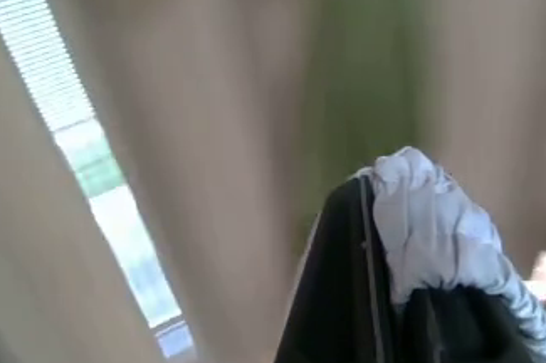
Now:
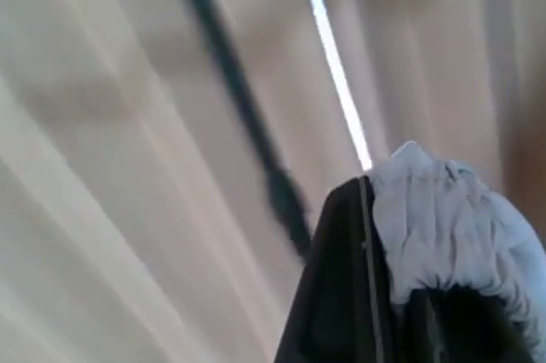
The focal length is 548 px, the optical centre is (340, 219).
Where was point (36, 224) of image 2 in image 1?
out of view
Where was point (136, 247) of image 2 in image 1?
out of view
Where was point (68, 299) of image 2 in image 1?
out of view
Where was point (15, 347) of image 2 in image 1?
out of view
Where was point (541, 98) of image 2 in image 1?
[292, 113]
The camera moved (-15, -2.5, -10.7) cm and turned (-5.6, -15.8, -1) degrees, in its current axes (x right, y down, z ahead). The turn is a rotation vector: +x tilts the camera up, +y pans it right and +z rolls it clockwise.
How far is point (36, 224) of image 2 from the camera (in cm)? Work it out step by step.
Same point in image 1: out of view, so can't triangulate
Estimated depth ≈ 71.1 cm
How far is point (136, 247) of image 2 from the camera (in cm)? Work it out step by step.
Same point in image 1: out of view, so can't triangulate
Estimated depth ≈ 76.9 cm
